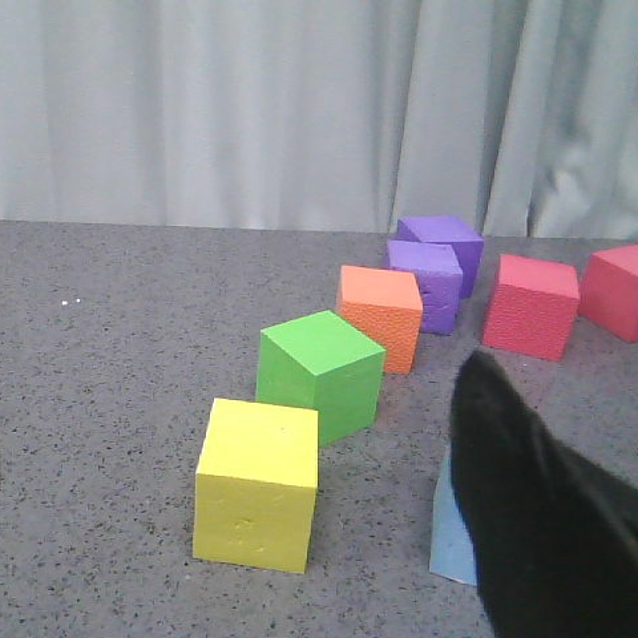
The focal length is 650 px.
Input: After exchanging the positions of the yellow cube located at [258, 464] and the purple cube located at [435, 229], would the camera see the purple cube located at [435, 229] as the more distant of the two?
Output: no
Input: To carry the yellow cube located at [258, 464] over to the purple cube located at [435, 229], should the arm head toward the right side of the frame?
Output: yes
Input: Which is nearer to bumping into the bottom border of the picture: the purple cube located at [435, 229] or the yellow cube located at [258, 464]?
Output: the yellow cube
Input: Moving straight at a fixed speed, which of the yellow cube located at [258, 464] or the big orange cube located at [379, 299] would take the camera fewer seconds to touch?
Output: the yellow cube
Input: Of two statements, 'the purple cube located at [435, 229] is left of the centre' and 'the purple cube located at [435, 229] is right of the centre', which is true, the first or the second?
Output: the second
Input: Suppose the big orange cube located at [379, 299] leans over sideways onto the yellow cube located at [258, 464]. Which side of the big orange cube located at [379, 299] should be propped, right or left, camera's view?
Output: left
